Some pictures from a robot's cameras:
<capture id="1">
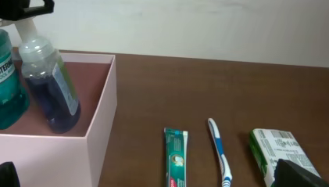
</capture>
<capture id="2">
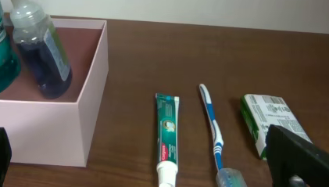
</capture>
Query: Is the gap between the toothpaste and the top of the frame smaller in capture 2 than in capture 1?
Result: yes
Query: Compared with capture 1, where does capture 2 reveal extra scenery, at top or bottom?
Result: bottom
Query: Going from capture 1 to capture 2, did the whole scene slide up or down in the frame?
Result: up
